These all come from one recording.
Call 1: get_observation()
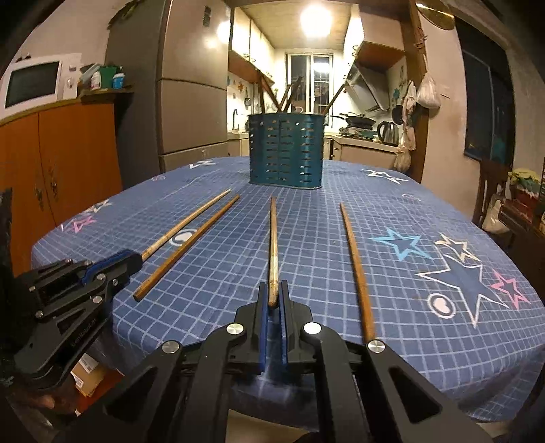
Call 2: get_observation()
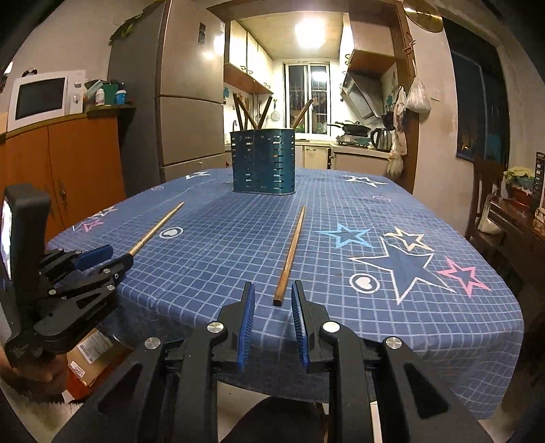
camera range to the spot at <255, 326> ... 13.3 centimetres
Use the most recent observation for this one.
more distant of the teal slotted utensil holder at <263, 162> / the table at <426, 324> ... the teal slotted utensil holder
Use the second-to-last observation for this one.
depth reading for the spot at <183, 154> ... 87.9 centimetres
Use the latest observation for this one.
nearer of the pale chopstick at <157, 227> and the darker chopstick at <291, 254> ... the darker chopstick
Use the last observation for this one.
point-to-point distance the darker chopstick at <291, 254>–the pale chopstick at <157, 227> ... 21.2 centimetres
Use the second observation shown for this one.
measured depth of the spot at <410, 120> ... 103.7 centimetres
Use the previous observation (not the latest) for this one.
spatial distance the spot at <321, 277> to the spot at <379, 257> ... 6.7 centimetres
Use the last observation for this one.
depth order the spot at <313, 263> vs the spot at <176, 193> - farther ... the spot at <176, 193>
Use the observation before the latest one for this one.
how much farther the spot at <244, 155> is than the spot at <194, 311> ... 159.7 centimetres
